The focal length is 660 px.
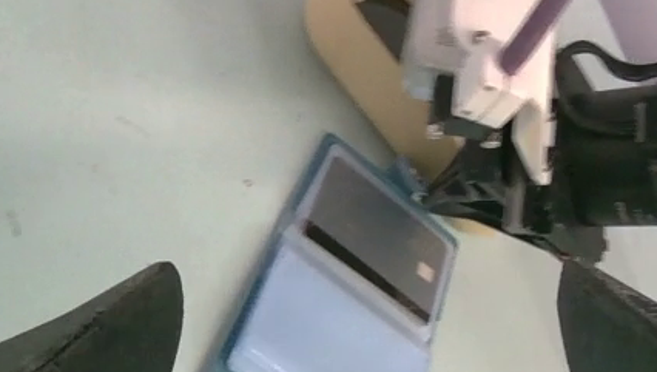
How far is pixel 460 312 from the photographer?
1.218 feet

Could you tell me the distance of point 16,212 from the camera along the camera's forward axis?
0.247 m

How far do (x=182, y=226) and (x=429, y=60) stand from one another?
0.135 m

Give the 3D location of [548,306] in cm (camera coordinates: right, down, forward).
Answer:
(14.5, 7.9, 42.5)

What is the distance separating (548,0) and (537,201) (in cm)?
8.5

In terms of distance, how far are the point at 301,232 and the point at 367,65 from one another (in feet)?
0.331

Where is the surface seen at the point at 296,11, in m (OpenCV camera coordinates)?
(-0.017, -0.101, 0.388)

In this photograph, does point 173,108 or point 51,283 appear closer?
point 51,283

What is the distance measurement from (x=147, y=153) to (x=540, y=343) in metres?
0.265

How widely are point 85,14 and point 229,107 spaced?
0.074m

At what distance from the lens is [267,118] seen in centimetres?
34.0

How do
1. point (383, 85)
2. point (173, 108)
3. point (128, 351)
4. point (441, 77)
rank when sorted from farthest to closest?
1. point (383, 85)
2. point (173, 108)
3. point (441, 77)
4. point (128, 351)

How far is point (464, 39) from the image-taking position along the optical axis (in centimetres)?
20.1

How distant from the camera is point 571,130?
0.836 ft

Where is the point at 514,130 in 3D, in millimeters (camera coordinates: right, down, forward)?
(65, -19, 226)

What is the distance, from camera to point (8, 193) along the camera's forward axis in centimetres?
24.8

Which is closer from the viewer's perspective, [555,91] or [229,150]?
[555,91]

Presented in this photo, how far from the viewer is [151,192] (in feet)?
0.929

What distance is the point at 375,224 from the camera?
347 millimetres

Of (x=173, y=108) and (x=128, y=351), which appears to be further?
(x=173, y=108)

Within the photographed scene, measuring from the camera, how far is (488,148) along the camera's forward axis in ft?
0.824

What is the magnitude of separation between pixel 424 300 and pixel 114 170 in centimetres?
16.8

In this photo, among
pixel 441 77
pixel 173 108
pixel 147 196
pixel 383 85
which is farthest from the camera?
pixel 383 85
